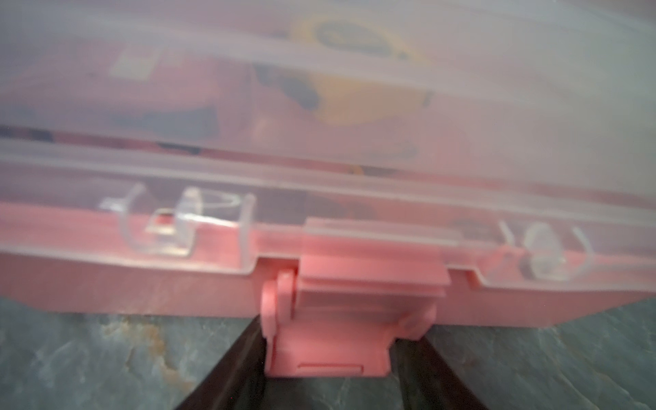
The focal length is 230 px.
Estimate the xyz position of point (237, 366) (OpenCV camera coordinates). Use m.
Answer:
(-0.026, 0.044, 0.066)

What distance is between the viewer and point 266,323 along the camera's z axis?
73mm

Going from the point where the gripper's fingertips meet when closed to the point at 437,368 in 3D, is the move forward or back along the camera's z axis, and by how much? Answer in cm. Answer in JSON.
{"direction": "back", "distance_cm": 3.1}

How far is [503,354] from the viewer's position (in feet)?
0.356

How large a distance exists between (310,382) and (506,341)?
0.096 meters

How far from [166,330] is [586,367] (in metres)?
0.194

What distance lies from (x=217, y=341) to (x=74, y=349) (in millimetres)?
51

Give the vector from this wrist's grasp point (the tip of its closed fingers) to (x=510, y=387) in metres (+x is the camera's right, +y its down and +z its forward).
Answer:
(0.079, 0.026, 0.005)

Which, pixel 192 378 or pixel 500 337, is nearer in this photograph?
pixel 192 378

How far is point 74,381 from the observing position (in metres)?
0.082

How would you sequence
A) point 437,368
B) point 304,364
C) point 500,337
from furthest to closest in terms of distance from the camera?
1. point 500,337
2. point 304,364
3. point 437,368

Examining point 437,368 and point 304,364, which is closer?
point 437,368

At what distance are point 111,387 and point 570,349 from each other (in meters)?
0.202

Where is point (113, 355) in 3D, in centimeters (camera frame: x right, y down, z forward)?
(-8.2, 5.5, 8.8)

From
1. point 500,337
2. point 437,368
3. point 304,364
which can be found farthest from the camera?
point 500,337

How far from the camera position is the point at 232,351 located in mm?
70

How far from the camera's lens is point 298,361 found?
8.3 centimetres

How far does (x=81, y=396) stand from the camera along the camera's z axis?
0.080m

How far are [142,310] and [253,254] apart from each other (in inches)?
2.72

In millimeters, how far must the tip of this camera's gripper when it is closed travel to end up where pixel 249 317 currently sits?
35

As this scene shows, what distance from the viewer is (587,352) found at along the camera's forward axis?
11.5 cm

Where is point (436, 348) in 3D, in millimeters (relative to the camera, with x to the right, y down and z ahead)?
(50, 63, 106)

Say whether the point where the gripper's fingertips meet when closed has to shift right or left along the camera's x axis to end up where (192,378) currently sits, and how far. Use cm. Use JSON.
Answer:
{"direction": "left", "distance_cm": 5.2}

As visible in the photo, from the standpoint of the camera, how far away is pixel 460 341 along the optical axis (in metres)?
0.109

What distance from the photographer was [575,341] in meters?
0.118

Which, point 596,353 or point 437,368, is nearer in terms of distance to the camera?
point 437,368
